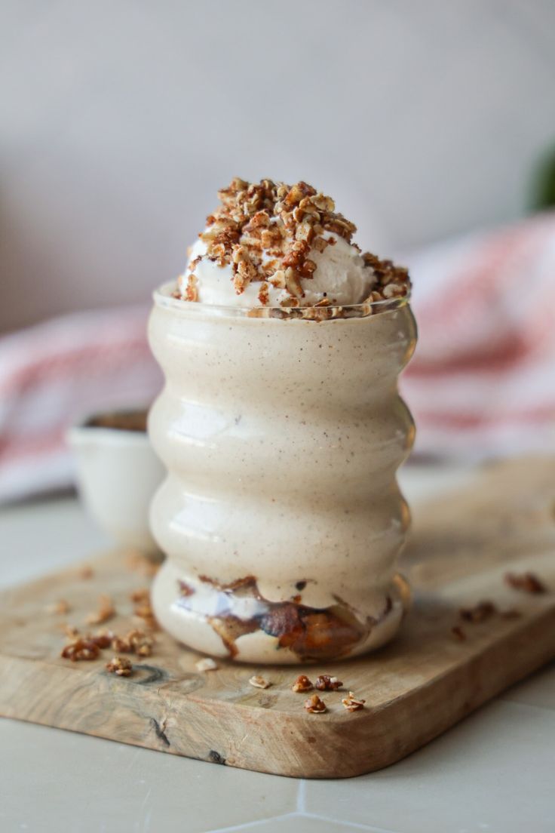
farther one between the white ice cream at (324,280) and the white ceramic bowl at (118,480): the white ceramic bowl
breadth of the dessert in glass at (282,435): 8 cm
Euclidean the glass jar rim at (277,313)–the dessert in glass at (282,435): 4 cm
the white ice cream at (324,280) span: 6 cm
